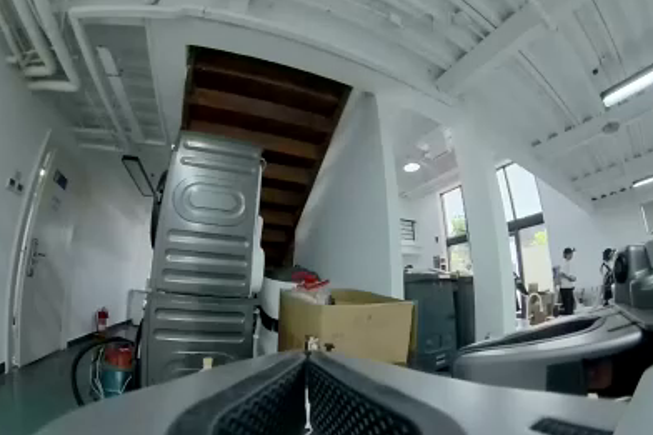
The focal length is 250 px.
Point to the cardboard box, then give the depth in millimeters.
(347, 324), 1026mm

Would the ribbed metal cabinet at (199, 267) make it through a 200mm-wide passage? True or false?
False

